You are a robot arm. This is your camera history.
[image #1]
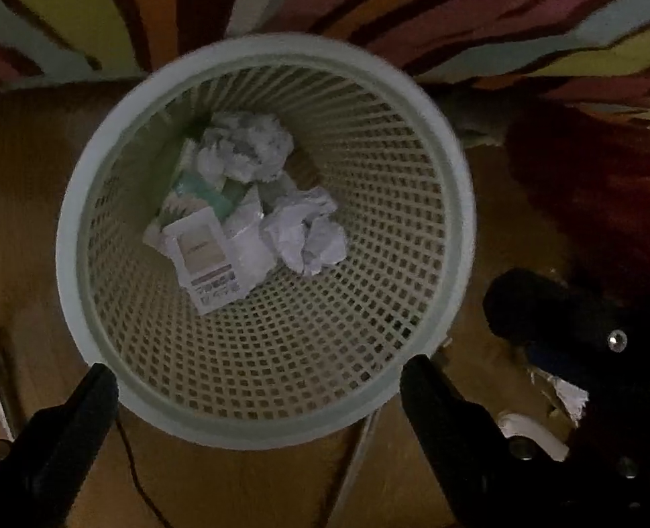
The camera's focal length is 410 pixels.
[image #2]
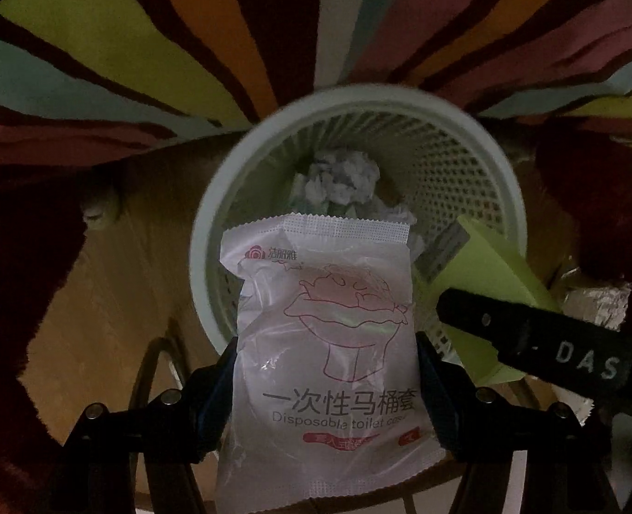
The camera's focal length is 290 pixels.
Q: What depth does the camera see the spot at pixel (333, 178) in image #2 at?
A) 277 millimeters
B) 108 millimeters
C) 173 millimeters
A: A
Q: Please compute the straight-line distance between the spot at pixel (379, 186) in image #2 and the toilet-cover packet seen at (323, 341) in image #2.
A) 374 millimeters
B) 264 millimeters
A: B
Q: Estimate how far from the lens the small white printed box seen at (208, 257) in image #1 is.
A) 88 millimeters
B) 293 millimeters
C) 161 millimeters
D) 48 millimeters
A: B
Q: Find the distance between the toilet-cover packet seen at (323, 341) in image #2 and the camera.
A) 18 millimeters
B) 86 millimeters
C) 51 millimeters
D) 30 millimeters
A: B
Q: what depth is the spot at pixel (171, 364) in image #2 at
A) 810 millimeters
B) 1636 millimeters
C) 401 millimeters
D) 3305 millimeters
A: C
